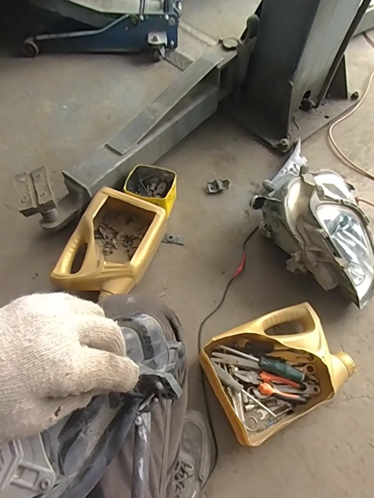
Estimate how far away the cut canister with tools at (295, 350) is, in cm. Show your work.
Edge pixels: (233, 431), (350, 356)
Physical size ≈ 30.3 cm
Size in pixels = √((350 - 233)² + (431 - 356)²) = 139 px
Focal length ≈ 310 px
Distance = focal length × physical size / size in pixels = 310 × 30.3 / 139 = 67.6 cm
